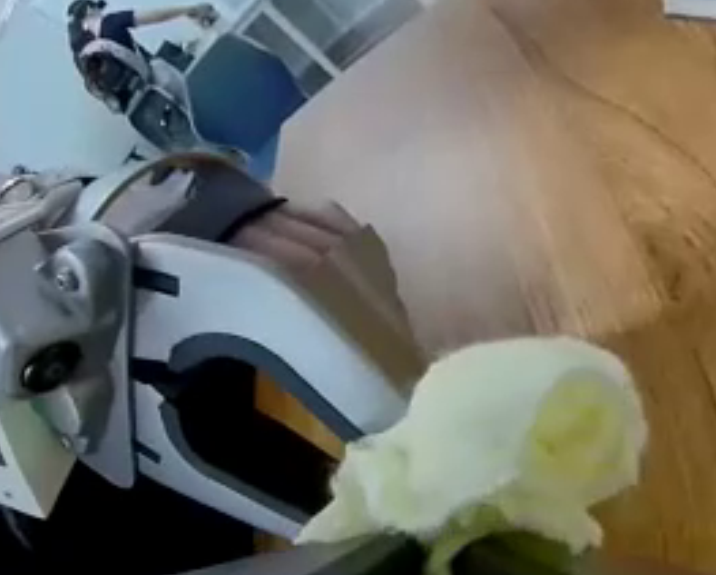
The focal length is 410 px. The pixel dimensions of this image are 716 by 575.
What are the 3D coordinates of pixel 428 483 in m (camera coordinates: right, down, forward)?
(0.016, 0.047, 0.092)

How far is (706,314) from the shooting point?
12.0 centimetres

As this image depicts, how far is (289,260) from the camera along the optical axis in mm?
101

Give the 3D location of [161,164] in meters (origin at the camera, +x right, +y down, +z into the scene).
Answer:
(-0.064, -0.040, 0.131)

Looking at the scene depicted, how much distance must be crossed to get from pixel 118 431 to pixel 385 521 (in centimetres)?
9.7

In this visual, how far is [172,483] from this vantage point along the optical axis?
5.54 inches

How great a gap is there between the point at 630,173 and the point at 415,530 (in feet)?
0.587

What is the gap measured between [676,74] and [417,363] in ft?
0.688

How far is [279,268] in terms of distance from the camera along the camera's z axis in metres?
0.099

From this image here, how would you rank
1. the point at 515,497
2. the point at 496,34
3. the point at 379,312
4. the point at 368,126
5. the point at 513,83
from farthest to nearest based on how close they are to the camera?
the point at 368,126, the point at 496,34, the point at 513,83, the point at 379,312, the point at 515,497

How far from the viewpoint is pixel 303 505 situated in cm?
13.0

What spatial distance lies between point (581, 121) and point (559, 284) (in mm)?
101

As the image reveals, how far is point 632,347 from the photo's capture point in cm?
13.6

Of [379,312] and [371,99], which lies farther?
[371,99]

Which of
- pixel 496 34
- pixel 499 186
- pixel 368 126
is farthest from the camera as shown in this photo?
pixel 368 126

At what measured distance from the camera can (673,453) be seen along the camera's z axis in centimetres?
11.0

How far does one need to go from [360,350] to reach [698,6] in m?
0.266

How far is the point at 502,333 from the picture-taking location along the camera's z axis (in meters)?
0.181

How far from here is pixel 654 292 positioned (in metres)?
0.138

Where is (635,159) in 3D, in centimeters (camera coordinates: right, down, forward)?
(13.0, -6.5, 16.7)

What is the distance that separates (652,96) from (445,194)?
0.431 ft

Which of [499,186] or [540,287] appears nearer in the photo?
[540,287]

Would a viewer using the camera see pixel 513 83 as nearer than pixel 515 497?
No
